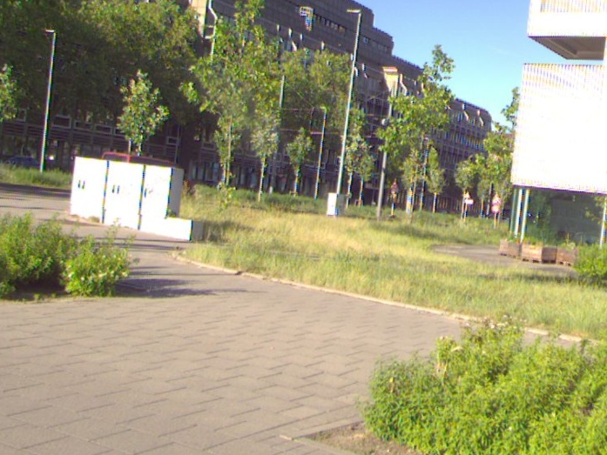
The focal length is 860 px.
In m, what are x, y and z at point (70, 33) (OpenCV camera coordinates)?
(-18.94, -15.52, 74.91)

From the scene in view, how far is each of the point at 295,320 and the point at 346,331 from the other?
2.01 feet

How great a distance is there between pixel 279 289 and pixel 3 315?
13.2 feet

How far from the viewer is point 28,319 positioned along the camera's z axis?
7.64 metres

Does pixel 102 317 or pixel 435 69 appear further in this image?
pixel 435 69

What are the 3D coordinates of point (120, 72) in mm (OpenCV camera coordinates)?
(-15215, -12795, 76514)

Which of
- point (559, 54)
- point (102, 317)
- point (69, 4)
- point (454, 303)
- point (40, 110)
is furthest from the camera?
point (40, 110)

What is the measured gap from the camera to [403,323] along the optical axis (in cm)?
925

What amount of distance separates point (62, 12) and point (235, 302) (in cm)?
345

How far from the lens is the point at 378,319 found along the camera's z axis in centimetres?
931

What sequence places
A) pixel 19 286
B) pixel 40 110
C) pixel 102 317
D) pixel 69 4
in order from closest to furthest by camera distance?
pixel 102 317, pixel 19 286, pixel 69 4, pixel 40 110

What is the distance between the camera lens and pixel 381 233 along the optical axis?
104 feet

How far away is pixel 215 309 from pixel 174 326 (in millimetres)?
1113

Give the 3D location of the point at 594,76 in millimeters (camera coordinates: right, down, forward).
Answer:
(11602, -5802, 32962)

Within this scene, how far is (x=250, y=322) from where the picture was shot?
8.39m

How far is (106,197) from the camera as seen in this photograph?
20631mm

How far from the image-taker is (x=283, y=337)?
7.78 meters

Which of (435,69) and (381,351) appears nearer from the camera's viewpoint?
(381,351)

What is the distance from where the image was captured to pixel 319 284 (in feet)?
38.0

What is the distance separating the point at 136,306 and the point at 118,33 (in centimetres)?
7095

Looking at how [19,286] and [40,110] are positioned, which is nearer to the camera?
[19,286]

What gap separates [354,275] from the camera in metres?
11.8

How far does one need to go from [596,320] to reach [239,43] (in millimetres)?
18704
